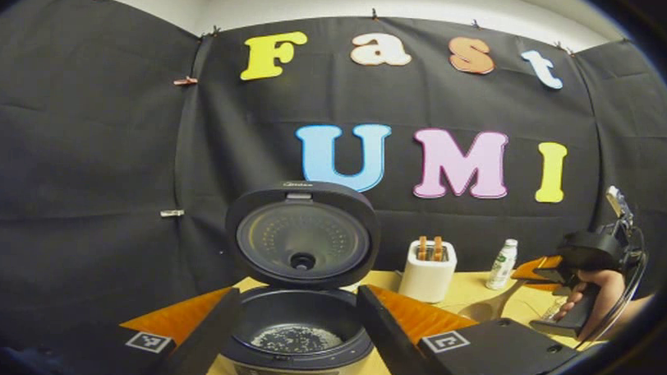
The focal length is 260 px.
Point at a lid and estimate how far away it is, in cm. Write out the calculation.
Location: (301, 224)
Edge pixels: (228, 235), (379, 235)
Size in pixels = 379 - 228 = 151 px
Real size: about 24.4 cm
Distance = focal length * real size / size in pixels = 260 * 24.4 / 151 = 42.0 cm
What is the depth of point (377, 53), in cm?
88.4
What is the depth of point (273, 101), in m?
0.97
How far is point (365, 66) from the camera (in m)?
0.90
